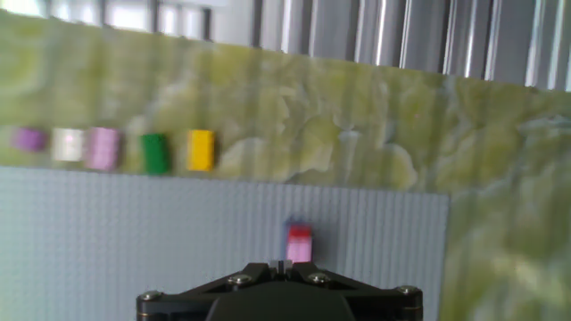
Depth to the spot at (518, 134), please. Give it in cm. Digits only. 37.4
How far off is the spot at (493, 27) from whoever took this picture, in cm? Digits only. 37.2
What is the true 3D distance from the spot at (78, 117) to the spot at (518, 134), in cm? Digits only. 39.6
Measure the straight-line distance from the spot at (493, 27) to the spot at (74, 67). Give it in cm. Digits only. 37.7
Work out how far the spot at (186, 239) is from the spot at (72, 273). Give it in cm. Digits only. 10.2
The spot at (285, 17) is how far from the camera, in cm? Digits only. 36.1
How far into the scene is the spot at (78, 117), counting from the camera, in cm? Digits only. 35.2
